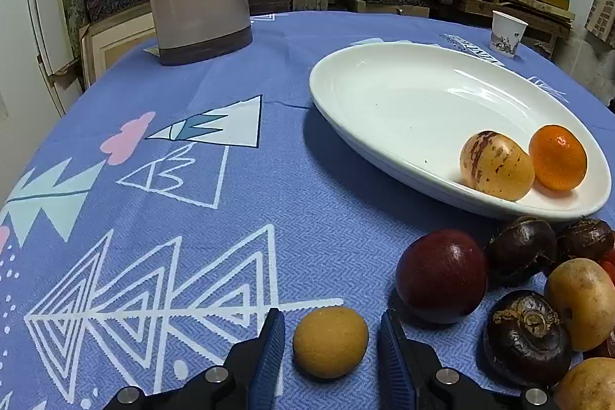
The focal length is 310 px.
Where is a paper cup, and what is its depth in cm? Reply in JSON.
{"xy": [507, 30], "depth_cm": 39.7}
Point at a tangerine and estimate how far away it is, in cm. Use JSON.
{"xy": [556, 153], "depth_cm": 15.7}
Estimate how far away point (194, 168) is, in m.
0.194
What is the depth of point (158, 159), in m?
0.202
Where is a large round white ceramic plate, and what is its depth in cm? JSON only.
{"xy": [405, 103], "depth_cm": 24.2}
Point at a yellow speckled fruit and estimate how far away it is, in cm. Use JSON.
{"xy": [330, 338], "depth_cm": 10.3}
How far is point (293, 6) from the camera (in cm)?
107.0
